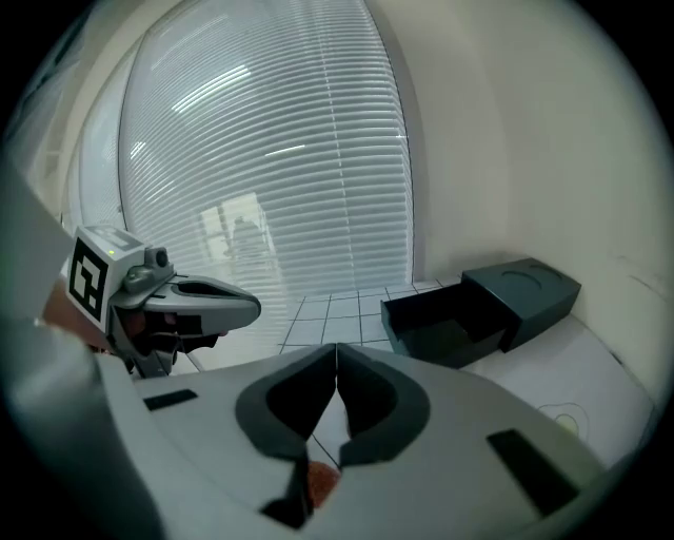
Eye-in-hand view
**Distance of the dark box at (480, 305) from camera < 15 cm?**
No

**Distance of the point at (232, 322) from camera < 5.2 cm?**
No

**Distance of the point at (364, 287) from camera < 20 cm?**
No

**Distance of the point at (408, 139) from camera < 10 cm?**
No

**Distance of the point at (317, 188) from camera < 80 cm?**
Yes

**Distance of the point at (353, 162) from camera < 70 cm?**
Yes

